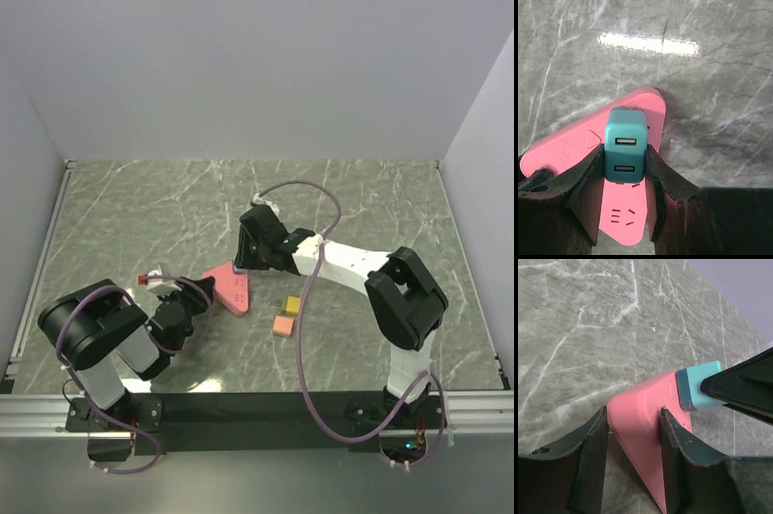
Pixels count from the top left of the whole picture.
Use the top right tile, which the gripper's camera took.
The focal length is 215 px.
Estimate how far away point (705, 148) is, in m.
0.190
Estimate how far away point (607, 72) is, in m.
0.209
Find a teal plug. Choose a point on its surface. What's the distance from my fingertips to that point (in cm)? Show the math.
Where the fingertips would meet: pixel (624, 149), depth ≈ 14.9 cm
Teal plug: pixel (625, 152), depth ≈ 12.9 cm
Forward = object depth - fingertip depth = 12.9 - 14.9 = -2.0 cm
Right of the fingertips ≈ 0.1 cm
Down from the fingertips ≈ -0.1 cm
Distance = sqrt(forward^2 + right^2 + down^2) = sqrt((-2.0)^2 + 0.1^2 + (-0.1)^2) = 2.0 cm
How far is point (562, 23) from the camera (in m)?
0.216
